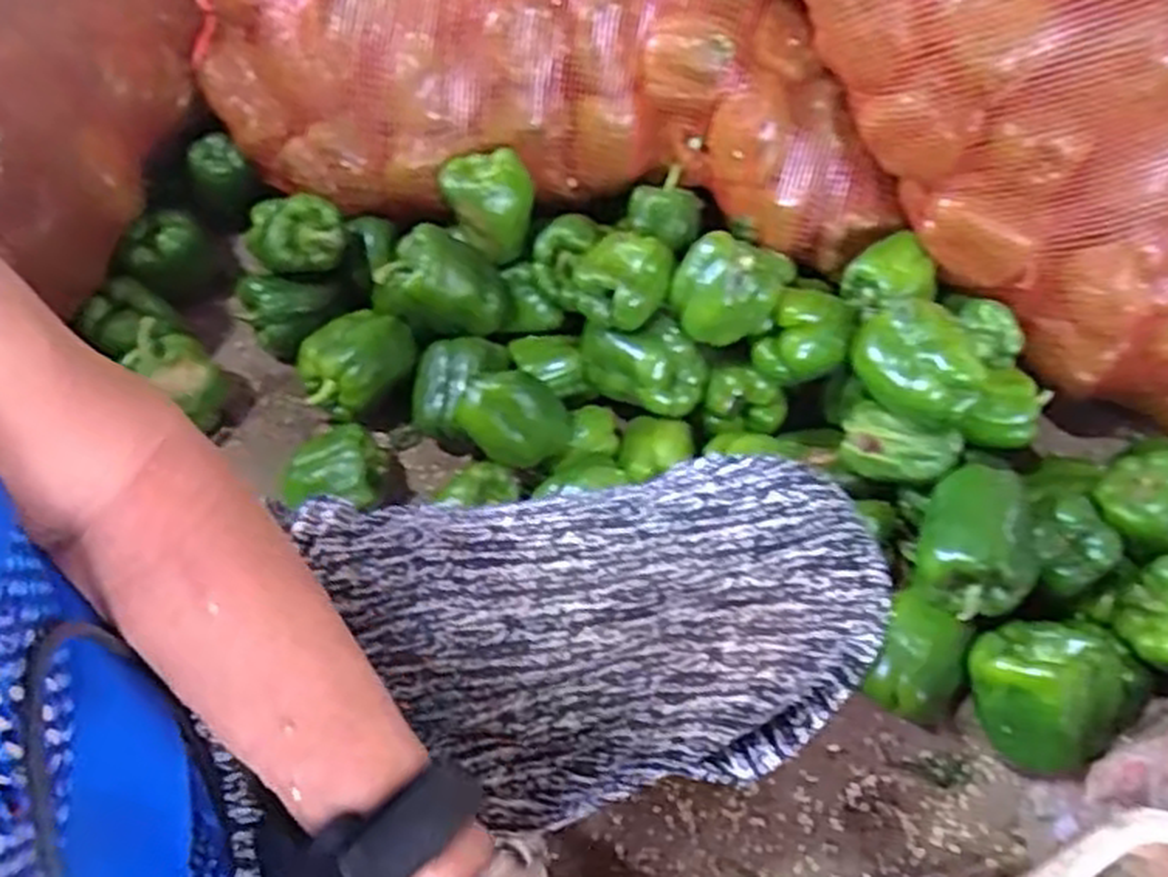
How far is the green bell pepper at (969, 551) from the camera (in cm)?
74.6
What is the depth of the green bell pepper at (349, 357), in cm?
86.9
